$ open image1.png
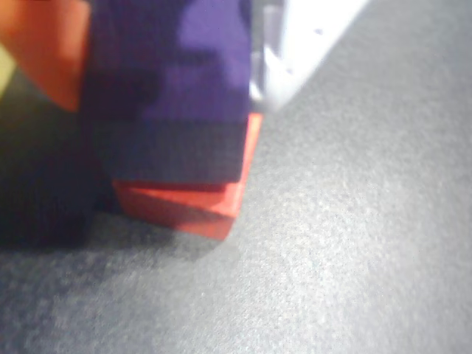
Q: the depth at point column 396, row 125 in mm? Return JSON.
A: {"answer_mm": 121}
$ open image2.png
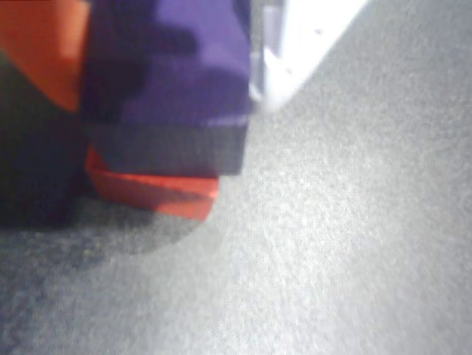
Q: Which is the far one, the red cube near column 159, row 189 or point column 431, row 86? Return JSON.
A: {"answer": "point column 431, row 86"}
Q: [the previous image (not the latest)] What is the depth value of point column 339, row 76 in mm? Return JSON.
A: {"answer_mm": 124}
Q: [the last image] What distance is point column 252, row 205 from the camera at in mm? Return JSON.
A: {"answer_mm": 98}
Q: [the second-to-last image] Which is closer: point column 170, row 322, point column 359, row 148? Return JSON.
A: {"answer": "point column 170, row 322"}
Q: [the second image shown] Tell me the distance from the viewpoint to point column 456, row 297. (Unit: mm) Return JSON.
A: {"answer_mm": 100}
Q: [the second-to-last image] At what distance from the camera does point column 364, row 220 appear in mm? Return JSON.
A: {"answer_mm": 108}
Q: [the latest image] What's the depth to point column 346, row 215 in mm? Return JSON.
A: {"answer_mm": 102}
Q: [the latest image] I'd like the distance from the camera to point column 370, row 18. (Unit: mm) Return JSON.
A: {"answer_mm": 125}
